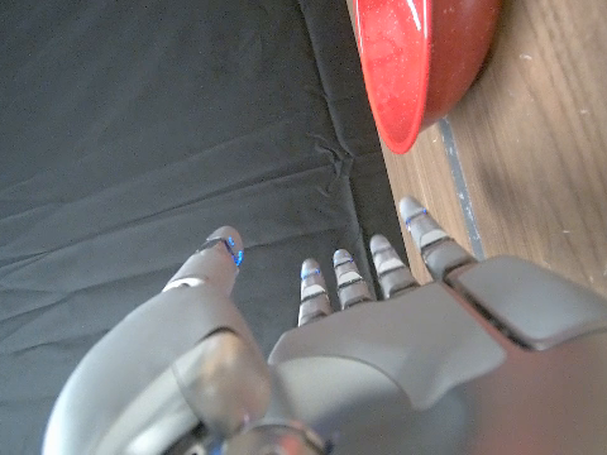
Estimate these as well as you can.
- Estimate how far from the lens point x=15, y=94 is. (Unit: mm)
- 657 mm from the camera.
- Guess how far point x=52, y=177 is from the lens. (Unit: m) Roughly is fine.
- Depth: 0.61 m.
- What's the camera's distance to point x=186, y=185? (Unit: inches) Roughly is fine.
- Somewhere near 22 in.
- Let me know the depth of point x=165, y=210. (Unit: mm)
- Roughly 552 mm from the viewpoint.
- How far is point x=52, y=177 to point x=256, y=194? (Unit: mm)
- 442 mm or so.
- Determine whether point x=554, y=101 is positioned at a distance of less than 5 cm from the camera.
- No.
